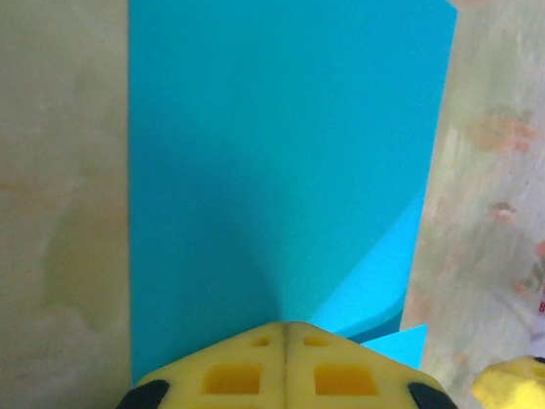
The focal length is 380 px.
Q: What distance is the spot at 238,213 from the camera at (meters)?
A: About 0.077 m.
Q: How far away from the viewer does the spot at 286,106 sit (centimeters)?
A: I'd say 8.0 cm.
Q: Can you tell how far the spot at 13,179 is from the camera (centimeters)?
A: Its depth is about 4.9 cm.
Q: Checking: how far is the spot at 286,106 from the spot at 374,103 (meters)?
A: About 0.035 m apart.
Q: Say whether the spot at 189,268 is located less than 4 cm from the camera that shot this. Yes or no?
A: No
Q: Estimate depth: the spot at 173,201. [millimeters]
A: Somewhere near 66 mm.
